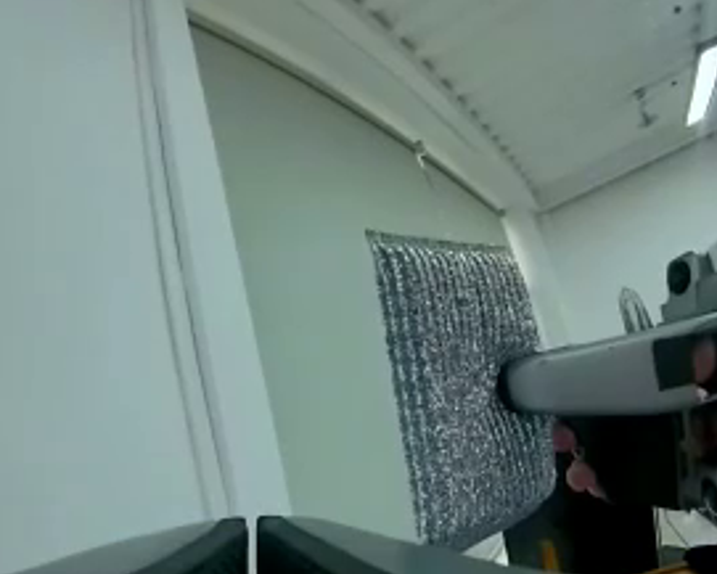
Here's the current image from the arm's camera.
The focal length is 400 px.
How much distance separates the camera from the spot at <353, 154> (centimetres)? 164.5
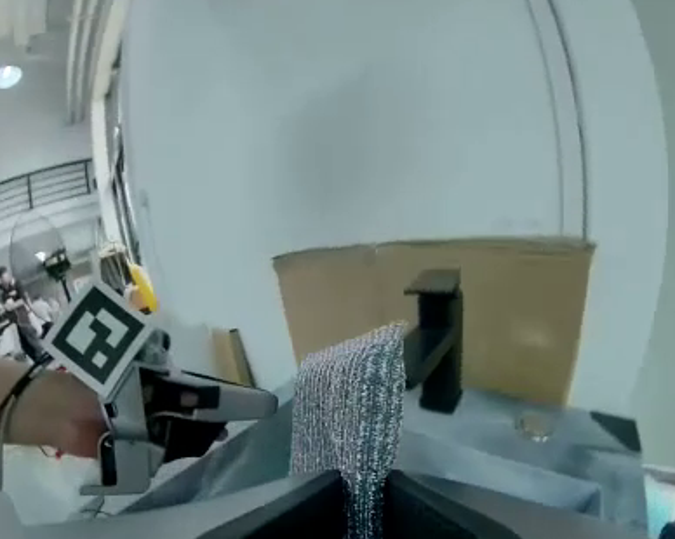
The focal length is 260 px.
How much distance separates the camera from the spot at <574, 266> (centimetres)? 23.4
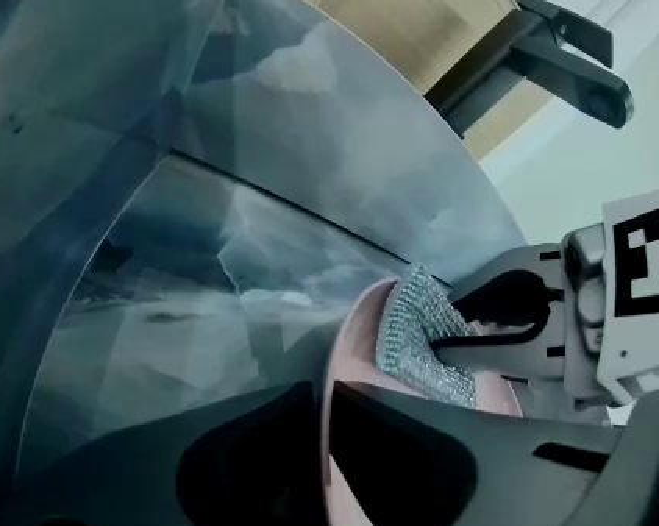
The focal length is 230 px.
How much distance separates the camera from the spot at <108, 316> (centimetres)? 7.2
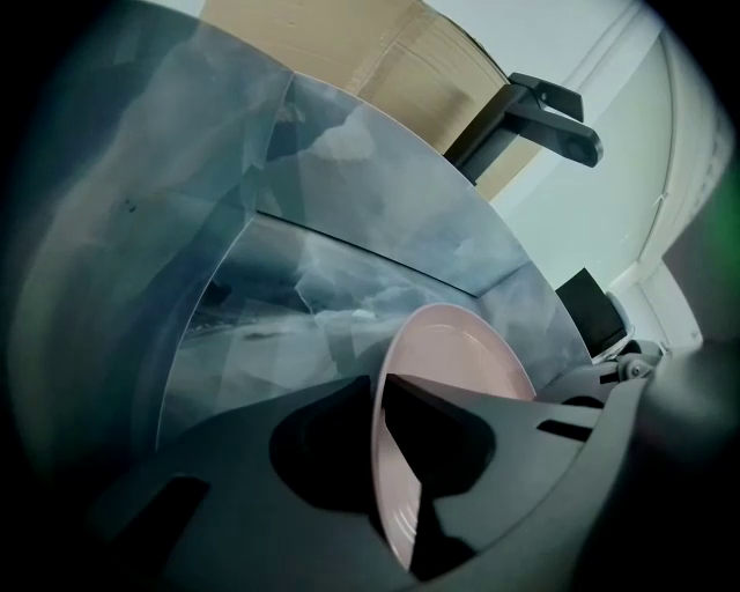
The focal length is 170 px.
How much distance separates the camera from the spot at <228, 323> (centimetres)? 8.5
